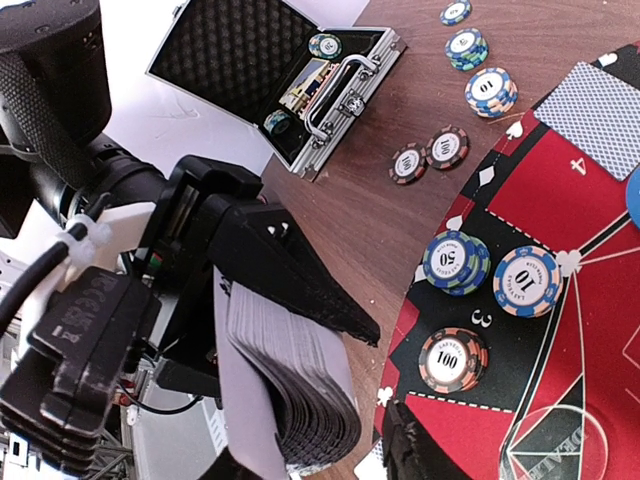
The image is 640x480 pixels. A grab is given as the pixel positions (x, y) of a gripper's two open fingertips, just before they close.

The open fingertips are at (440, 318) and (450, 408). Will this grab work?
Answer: Yes

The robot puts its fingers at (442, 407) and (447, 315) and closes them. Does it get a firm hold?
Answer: Yes

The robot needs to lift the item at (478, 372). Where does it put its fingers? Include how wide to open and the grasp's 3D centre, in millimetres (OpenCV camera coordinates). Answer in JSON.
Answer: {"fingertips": [[446, 409], [462, 312]], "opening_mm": 62, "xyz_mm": [80, 76, 190]}

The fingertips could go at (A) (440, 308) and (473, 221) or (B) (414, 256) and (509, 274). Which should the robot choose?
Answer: A

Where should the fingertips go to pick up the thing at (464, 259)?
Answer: [[444, 305], [469, 224]]

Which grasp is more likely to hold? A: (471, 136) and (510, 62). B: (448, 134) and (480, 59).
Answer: A

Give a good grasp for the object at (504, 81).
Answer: [[463, 117], [525, 75]]

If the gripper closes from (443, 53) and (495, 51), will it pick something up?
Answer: Yes

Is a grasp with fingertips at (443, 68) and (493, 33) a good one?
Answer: Yes

